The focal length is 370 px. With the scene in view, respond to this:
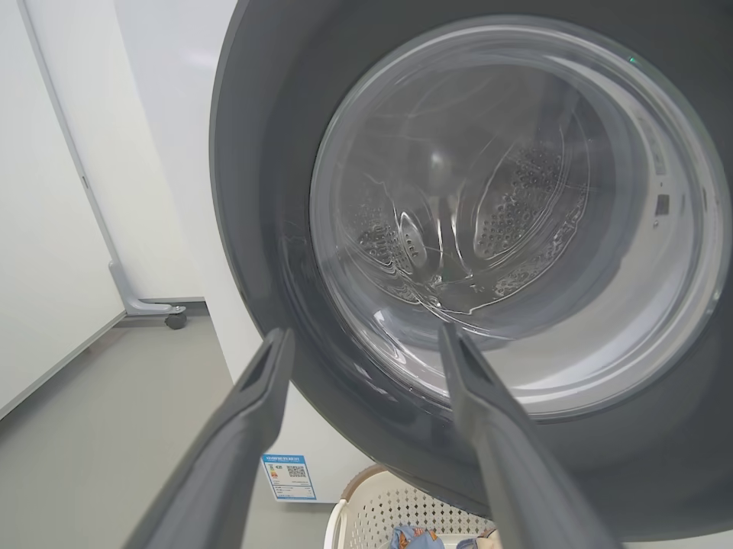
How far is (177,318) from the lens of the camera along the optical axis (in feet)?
3.761

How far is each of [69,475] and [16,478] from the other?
11.0cm

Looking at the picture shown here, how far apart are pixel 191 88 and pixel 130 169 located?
864 mm

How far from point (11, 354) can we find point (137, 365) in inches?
10.51

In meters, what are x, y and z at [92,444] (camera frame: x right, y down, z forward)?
(-0.557, 0.346, 0.708)

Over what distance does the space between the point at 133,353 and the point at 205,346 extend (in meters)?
0.211

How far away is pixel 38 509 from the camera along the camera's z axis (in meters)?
0.577

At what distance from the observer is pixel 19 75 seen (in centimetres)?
84.3

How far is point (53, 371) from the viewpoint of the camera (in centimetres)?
90.5

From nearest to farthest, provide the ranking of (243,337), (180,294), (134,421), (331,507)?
(243,337), (331,507), (134,421), (180,294)

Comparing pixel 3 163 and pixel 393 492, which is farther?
pixel 3 163

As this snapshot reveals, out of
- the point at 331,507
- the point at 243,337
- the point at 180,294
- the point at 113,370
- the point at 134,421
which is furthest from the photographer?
the point at 180,294

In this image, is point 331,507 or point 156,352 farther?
point 156,352

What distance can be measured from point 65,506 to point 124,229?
0.761 meters

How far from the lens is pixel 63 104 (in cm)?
94.5

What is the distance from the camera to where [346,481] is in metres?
0.503

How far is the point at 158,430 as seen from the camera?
0.736 metres

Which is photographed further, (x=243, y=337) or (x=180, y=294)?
(x=180, y=294)

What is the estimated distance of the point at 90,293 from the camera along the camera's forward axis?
3.383ft

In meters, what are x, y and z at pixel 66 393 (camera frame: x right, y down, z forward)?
(-0.744, 0.294, 0.869)

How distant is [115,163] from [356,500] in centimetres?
105.6

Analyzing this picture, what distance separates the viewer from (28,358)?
0.845 m

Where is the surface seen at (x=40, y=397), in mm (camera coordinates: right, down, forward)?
(-809, 305, 861)
